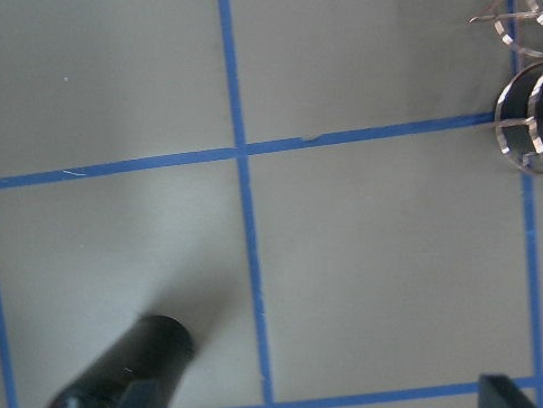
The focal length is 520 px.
What's the z-distance of pixel 494,289 from the camera? Estimated at 464 mm.
pixel 265,197 further than 300 mm from cam yes
dist pixel 460,351 to pixel 430,328? Straight line: 35 mm.
